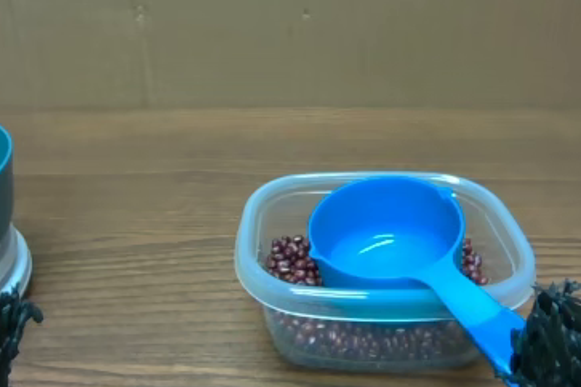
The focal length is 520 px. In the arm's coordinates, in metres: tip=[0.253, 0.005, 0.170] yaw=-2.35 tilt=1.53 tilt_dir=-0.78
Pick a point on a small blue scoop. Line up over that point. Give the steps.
Small blue scoop: at (391, 239)
Where the gripper would land: below the image
Gap right in the image ≈ 0.071 m
Gap up in the image ≈ 0.198 m
Image right, in the arm's axes = (cos(yaw), sin(yaw)) = (cos(-2.35), sin(-2.35)) = (-0.703, -0.711)
Image up, in the arm's axes = (-sin(yaw), cos(yaw)) = (0.711, -0.703)
Move = gap right × image right + gap up × image up = 0.071 × (-0.703, -0.711) + 0.198 × (0.711, -0.703) = (0.091, -0.190) m
Goal = tip + move = (0.253, 0.005) + (0.091, -0.190) = (0.344, -0.185) m
Distance to move = √(0.091² + (-0.190)²) = 0.211 m
Lined up already (within 0.02 m)? 0.211 ≥ 0.02, so no
